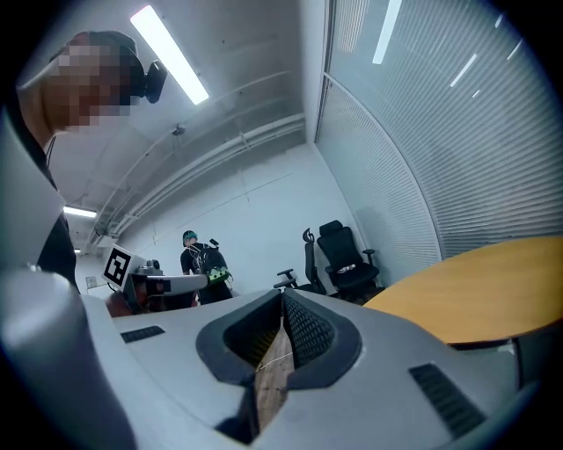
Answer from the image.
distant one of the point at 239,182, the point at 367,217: The point at 239,182.
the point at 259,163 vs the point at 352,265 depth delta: 0.59 m.
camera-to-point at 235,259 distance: 2.05 m.
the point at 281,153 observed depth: 2.22 m.
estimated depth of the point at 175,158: 2.06 m.
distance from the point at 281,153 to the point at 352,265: 2.15 m.
